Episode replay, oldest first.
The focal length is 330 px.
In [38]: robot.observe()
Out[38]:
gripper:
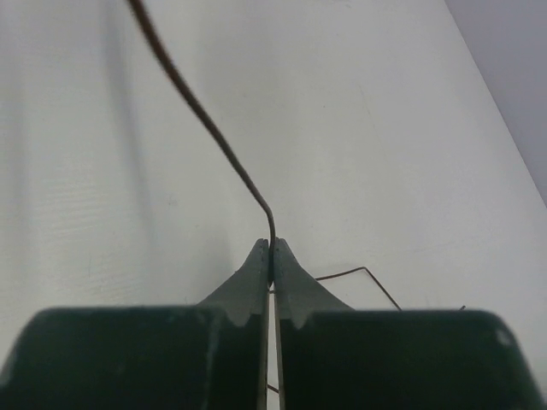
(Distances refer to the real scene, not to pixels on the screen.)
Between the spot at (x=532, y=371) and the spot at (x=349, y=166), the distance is 26 cm.
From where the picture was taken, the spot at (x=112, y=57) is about 25 cm away.
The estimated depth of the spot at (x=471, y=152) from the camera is 41 cm.
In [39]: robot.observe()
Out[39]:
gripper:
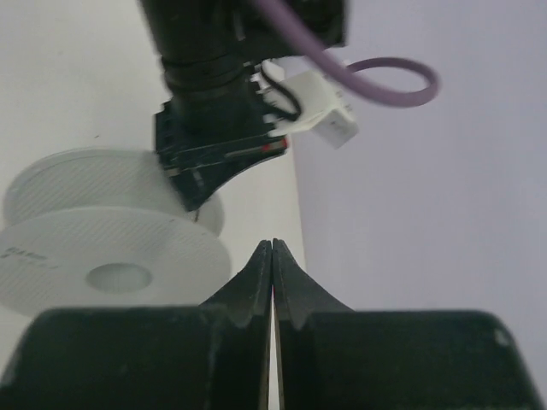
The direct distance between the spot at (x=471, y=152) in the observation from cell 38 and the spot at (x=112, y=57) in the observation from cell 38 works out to 40 cm.
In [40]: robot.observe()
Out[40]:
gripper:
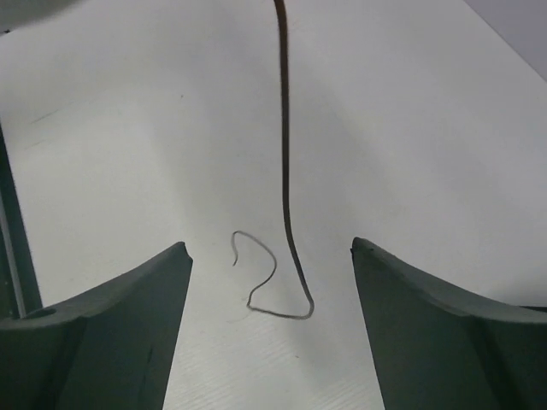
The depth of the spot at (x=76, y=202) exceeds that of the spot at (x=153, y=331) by 35 cm.
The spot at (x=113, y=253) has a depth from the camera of 42 cm.
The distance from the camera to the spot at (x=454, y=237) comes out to 38 cm.
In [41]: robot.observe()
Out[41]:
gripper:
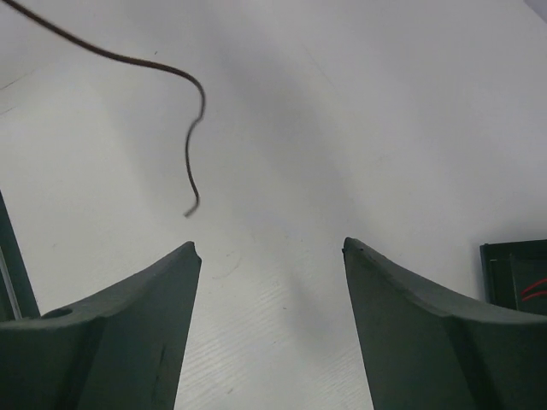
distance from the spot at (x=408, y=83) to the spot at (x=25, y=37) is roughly 56 cm
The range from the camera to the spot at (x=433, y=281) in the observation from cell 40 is 9 cm.
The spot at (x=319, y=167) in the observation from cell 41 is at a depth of 39 cm.
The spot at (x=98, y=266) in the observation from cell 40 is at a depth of 42 cm.
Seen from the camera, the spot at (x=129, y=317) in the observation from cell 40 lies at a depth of 9 cm.
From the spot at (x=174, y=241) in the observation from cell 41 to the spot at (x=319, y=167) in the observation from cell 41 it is 19 cm.
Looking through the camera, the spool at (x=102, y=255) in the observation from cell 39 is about 27 cm away.
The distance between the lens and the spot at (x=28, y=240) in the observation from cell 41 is 42 cm.
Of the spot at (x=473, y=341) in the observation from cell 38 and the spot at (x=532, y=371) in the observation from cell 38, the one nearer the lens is the spot at (x=473, y=341) in the observation from cell 38.
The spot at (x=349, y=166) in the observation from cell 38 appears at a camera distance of 31 cm.
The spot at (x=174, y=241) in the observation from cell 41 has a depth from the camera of 39 cm.
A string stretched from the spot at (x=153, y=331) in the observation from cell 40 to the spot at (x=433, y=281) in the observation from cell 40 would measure 8 cm.
